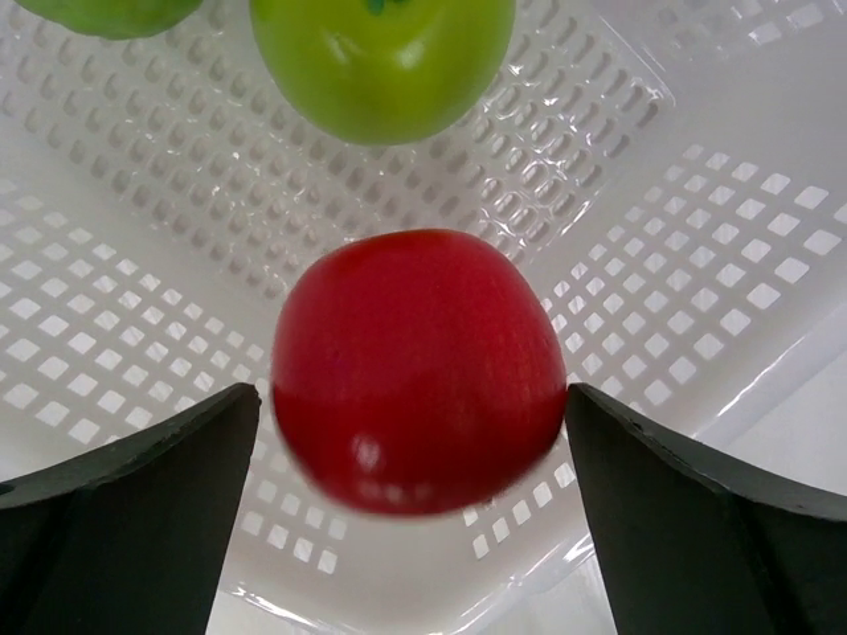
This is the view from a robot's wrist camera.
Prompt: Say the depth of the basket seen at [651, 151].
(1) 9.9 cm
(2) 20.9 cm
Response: 2

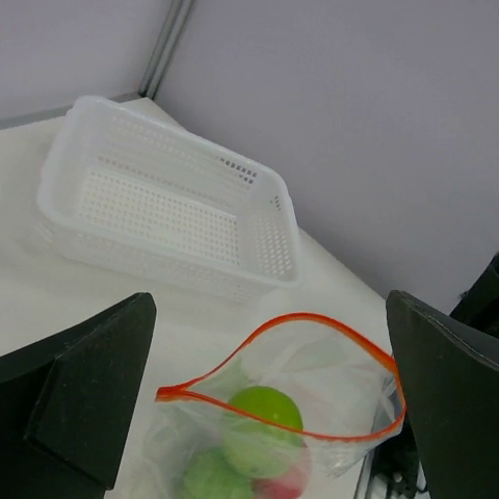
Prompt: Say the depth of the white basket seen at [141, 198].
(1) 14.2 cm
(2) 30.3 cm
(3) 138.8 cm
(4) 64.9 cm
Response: 4

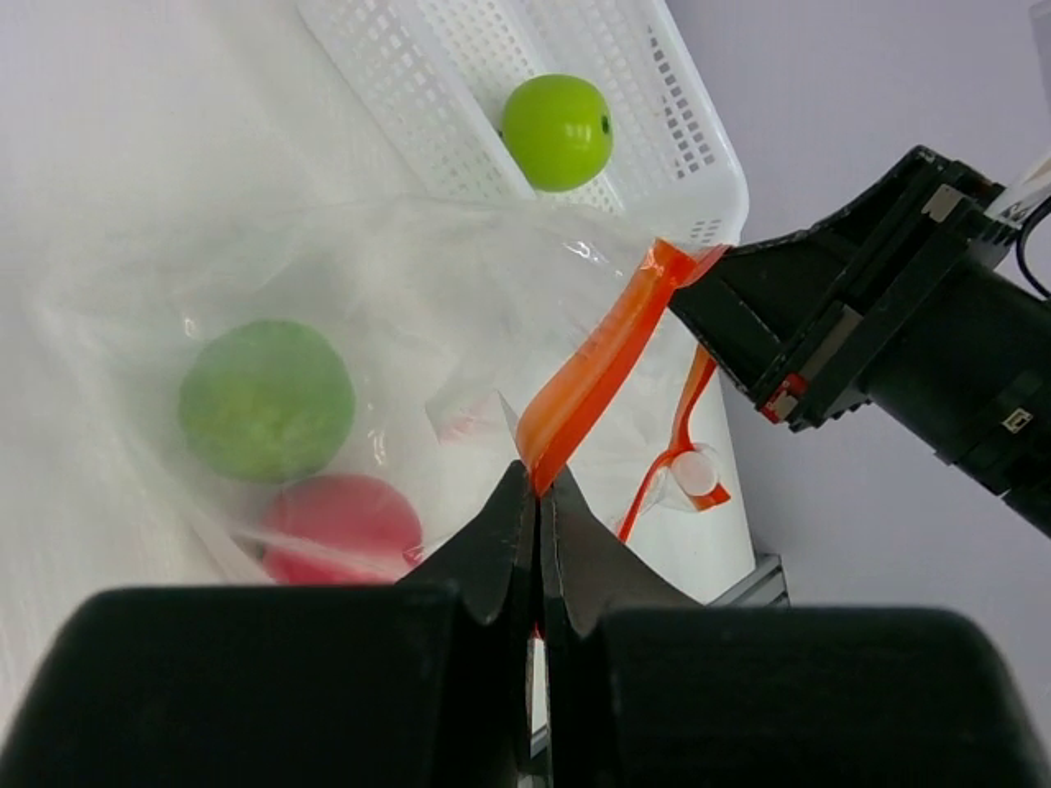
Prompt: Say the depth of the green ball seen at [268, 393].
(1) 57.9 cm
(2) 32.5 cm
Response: 2

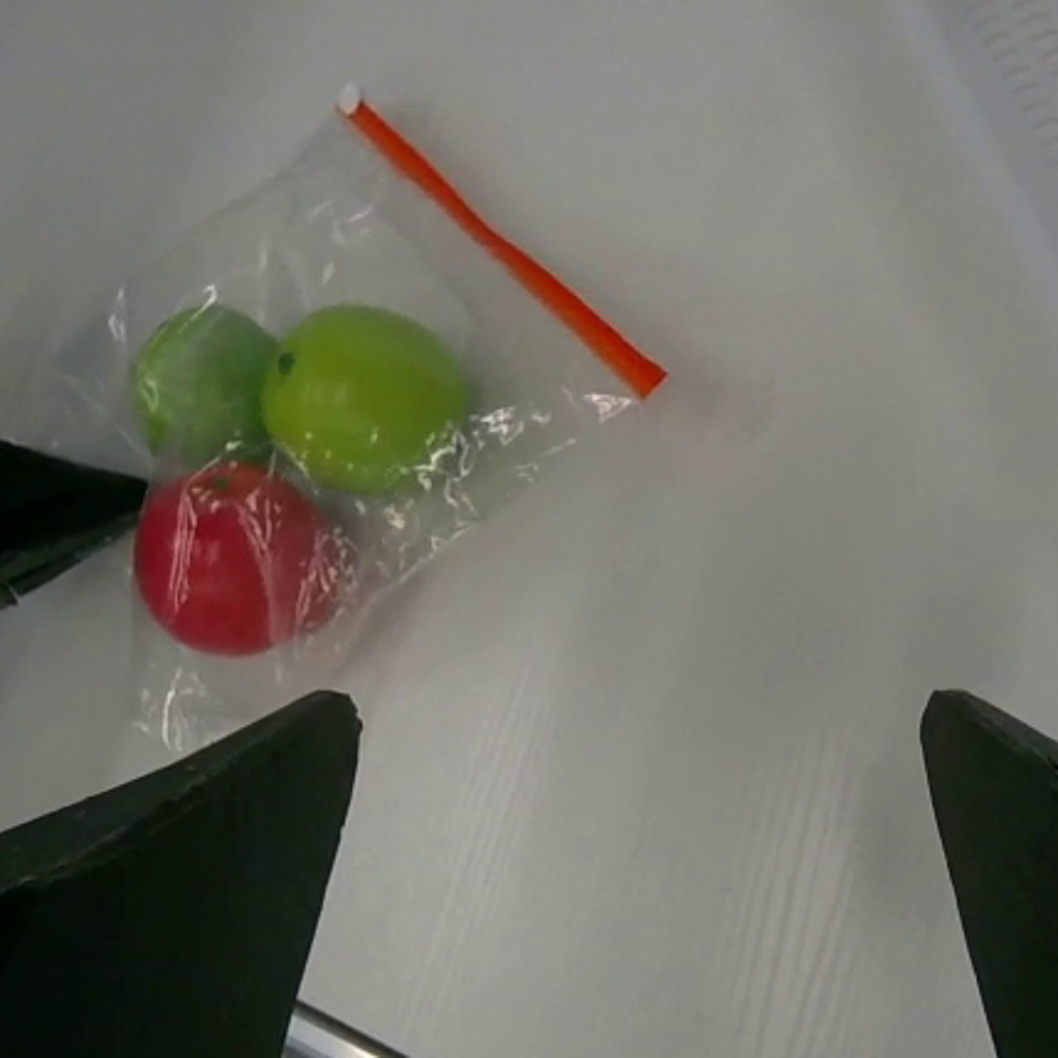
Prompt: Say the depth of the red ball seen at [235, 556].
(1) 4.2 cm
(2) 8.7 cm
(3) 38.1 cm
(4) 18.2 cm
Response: 3

